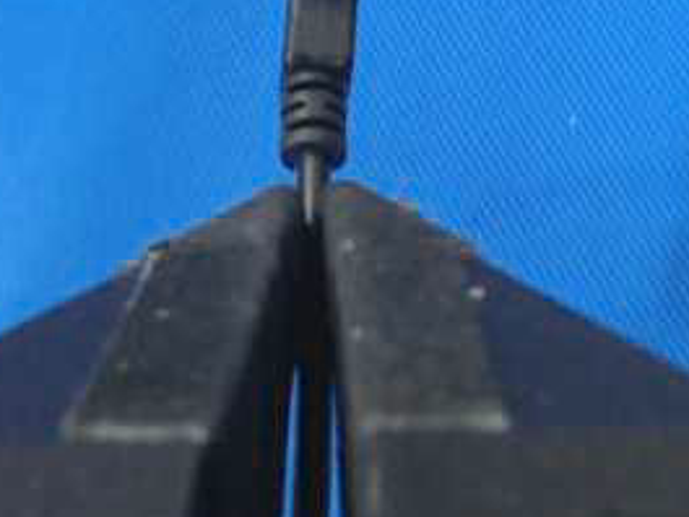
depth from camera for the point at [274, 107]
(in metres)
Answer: 0.262 metres.
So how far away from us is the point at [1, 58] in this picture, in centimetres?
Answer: 26.5 centimetres.
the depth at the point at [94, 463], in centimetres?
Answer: 7.9 centimetres.
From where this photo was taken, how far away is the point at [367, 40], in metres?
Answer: 0.266 metres.
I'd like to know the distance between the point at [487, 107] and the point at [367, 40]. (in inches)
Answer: 0.9 inches.
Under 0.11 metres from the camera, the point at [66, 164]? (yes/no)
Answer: No.
